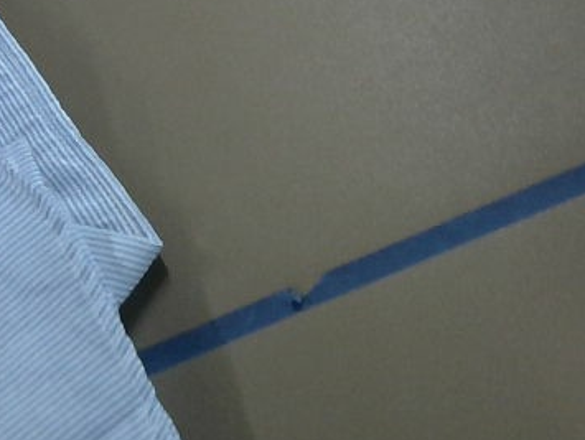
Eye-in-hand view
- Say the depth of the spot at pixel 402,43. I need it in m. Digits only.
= 0.292
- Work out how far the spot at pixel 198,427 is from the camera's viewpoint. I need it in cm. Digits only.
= 25.7
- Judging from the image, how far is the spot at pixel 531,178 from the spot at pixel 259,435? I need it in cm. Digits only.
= 12.6
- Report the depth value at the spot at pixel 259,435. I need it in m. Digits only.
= 0.252
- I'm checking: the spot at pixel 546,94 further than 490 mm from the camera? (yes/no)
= no
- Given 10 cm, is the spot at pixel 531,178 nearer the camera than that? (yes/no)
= no
